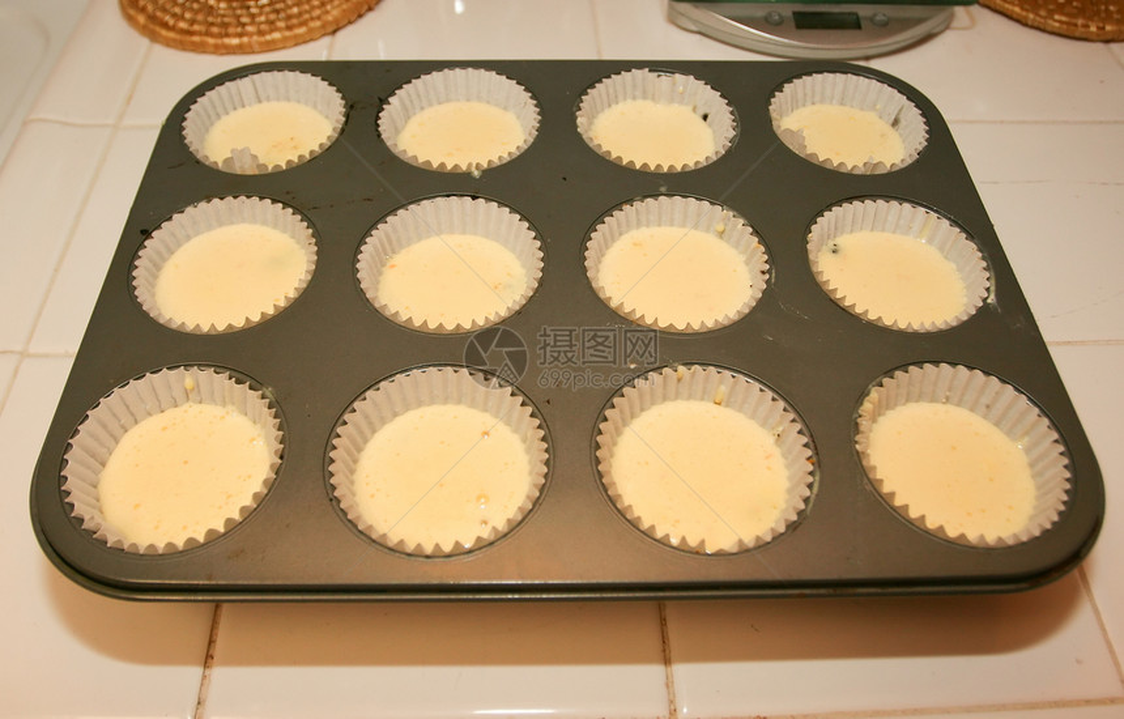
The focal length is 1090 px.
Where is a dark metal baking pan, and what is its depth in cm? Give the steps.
Location: (563, 297)
Edge pixels: (77, 360), (1057, 375)
Size in pixels = sqrt((1057 - 77)**2 + (375 - 360)**2) = 980 px
Real size ~ 37.1 cm
Depth = focal length * real size / size in pixels = 1090 * 37.1 / 980 = 41.3 cm
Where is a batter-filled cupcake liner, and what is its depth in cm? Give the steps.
Location: (150, 405)
Edge pixels: (64, 492), (263, 392)
Size in pixels = sqrt((263 - 64)**2 + (492 - 392)**2) = 223 px
Real size ~ 8.3 cm
Depth = focal length * real size / size in pixels = 1090 * 8.3 / 223 = 40.6 cm
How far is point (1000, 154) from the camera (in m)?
0.542
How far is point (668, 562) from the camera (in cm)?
36.1
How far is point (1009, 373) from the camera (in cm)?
41.4
